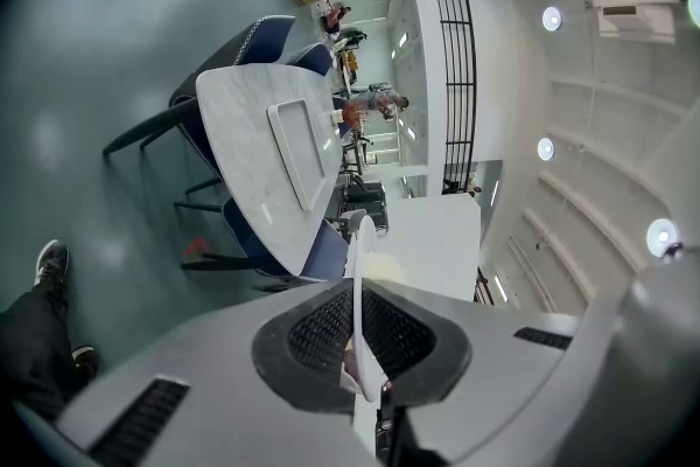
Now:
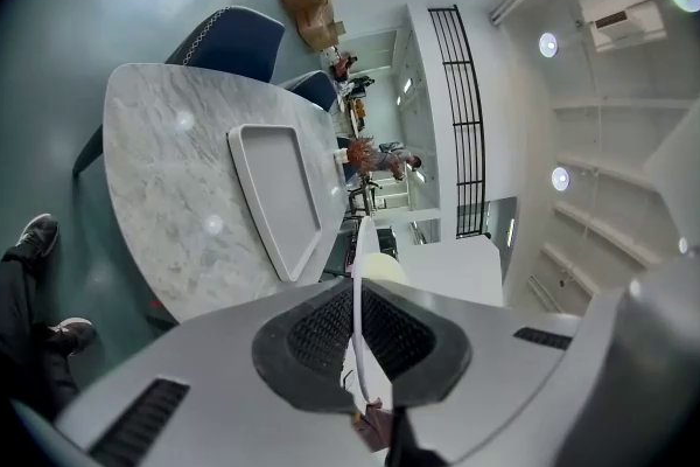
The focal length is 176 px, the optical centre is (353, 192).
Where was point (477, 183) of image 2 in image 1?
[465, 144]
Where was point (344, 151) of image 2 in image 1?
[340, 112]
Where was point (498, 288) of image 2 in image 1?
[478, 246]
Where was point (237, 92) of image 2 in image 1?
[267, 78]
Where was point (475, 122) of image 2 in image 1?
[468, 83]
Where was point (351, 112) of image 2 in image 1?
[344, 67]
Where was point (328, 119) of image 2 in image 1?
[325, 84]
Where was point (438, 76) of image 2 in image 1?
[434, 34]
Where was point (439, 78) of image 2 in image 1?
[435, 36]
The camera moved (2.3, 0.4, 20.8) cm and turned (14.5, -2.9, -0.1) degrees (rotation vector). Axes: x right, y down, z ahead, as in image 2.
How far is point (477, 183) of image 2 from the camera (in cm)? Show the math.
Same point in image 1: (465, 144)
Lens distortion: too large to triangulate
Depth ~ 395.3 cm
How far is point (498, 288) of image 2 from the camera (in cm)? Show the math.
Same point in image 1: (478, 246)
Lens distortion: too large to triangulate
Depth ~ 258.9 cm
